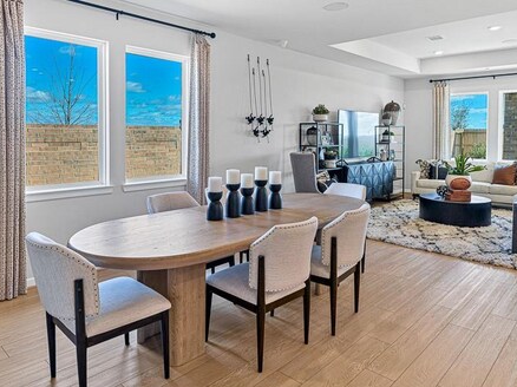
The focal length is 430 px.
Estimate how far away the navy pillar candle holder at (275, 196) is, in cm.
333.2
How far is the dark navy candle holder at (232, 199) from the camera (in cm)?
298.4
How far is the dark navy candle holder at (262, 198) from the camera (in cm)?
322.4
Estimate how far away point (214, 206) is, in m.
2.896
